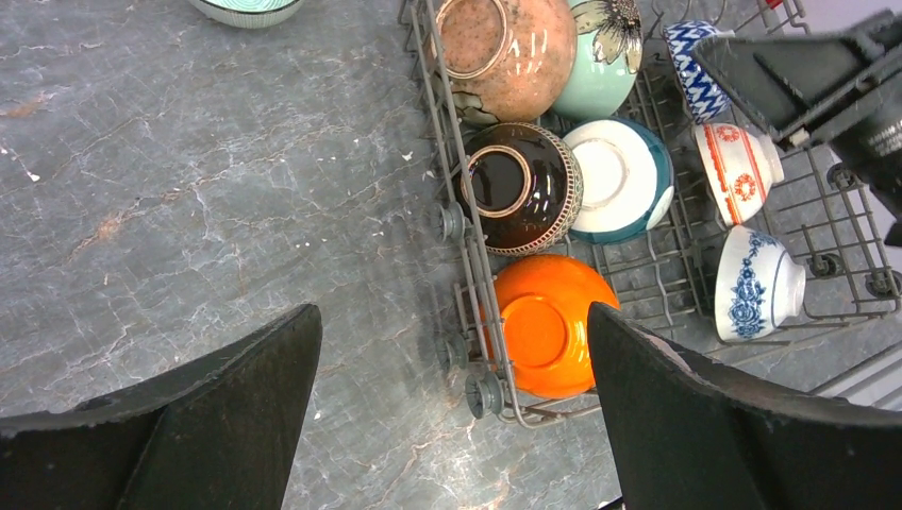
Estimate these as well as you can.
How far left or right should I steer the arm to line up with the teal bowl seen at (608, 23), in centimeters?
12.3 centimeters right
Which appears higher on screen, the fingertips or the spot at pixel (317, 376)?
the fingertips
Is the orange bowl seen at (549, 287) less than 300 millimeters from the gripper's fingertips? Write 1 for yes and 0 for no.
1
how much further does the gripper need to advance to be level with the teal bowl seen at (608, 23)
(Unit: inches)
11.5 inches
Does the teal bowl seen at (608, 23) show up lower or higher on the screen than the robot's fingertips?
higher
